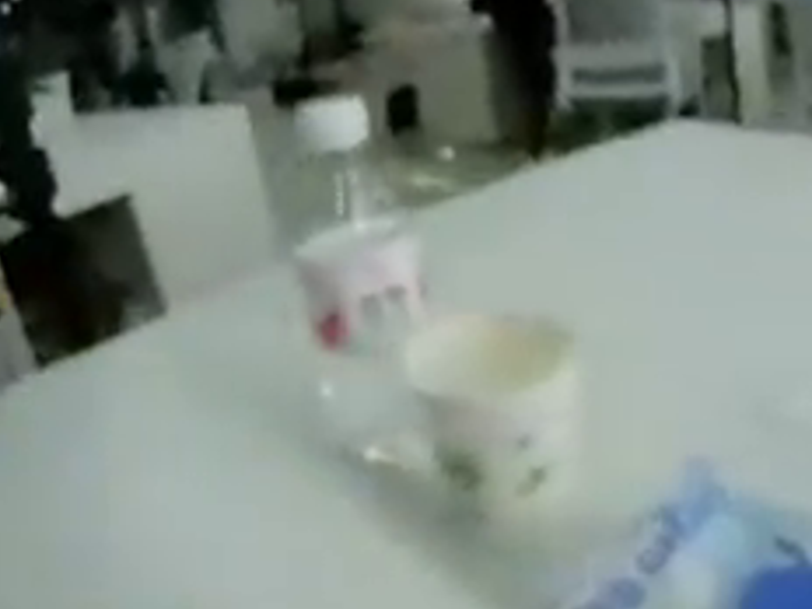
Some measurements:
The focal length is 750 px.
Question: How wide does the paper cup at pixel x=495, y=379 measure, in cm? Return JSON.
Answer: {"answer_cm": 6}

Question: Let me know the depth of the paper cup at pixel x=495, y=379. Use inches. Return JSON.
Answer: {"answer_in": 12}

